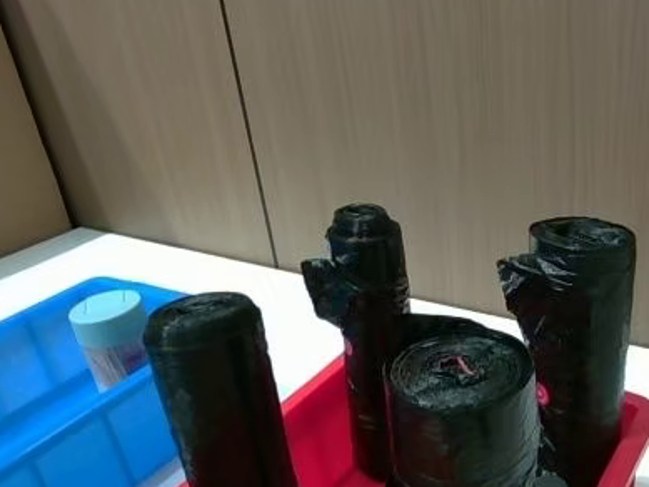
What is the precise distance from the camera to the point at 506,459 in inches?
7.19

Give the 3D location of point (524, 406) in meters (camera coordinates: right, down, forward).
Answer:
(0.058, 0.047, 0.182)

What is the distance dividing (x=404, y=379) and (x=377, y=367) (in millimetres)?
158

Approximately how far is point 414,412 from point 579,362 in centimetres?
11.9

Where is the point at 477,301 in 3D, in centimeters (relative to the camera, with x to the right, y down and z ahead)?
(13.3, 5.0, 55.8)

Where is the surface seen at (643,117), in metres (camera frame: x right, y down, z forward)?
(0.206, -0.082, 0.415)

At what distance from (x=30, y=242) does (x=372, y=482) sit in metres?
0.695

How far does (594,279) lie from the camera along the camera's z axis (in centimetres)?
25.5

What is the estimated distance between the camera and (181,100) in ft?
2.337

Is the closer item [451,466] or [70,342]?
[451,466]

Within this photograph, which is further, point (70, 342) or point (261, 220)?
point (261, 220)

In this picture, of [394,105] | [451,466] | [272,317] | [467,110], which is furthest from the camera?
[272,317]

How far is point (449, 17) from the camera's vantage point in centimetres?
48.2

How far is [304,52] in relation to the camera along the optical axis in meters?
0.583

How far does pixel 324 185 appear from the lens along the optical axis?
62.5cm

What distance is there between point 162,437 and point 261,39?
0.362 metres

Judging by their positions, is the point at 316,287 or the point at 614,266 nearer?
the point at 614,266

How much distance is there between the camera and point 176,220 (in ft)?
2.635

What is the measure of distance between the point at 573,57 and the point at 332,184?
251 mm

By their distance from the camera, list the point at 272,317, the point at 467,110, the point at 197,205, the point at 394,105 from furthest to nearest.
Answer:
the point at 197,205 > the point at 272,317 > the point at 394,105 > the point at 467,110

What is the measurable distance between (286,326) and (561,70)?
0.311m

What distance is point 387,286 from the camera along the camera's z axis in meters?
0.333

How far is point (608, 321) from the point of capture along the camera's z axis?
0.259 meters
